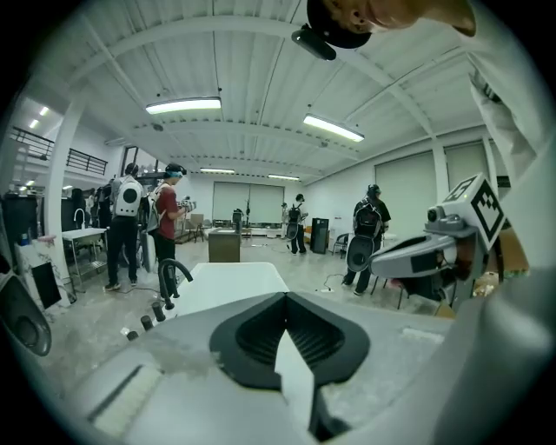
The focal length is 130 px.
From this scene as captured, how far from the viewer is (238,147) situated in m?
3.08

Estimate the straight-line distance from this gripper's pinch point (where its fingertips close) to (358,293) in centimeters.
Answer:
203.9

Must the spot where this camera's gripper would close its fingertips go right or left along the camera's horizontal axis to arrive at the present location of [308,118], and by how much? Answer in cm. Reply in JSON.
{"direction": "right", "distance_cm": 39.9}

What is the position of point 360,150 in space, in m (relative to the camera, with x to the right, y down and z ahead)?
(1.953, -1.815, 2.692)

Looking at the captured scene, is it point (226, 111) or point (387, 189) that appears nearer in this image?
point (226, 111)

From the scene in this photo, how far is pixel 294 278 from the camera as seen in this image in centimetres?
211.5

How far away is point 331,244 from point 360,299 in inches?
98.79

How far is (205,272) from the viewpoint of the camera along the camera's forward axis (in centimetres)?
99.3

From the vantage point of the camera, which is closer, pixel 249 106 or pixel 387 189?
pixel 249 106

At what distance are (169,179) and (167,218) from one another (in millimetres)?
485

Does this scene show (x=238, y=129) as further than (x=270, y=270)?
Yes

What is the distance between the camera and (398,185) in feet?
7.35

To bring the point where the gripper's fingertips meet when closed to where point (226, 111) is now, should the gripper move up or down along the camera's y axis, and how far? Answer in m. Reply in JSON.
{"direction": "up", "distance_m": 2.003}

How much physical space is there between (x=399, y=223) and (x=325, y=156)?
2.53 meters

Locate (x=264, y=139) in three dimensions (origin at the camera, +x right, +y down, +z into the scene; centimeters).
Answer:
(-37.6, -198.5, 273.8)

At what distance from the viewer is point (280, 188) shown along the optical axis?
4643 millimetres

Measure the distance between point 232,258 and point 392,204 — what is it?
340.1 centimetres

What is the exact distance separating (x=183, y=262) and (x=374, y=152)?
4854mm

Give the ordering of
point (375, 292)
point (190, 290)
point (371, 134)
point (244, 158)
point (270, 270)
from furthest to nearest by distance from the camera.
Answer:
point (244, 158) > point (371, 134) > point (375, 292) > point (270, 270) > point (190, 290)

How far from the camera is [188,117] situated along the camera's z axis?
1.74 m

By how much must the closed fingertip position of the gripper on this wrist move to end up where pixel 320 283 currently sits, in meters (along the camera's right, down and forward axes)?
(0.622, 0.897, 1.836)

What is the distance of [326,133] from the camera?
7.494ft

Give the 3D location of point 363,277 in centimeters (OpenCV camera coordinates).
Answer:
(113.3, 73.0, 155.0)

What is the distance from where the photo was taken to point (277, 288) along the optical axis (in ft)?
3.00

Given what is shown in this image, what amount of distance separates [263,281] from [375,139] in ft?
10.83

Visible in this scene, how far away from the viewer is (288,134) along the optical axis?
232.6 cm

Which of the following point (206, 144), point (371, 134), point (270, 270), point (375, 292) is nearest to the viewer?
point (270, 270)
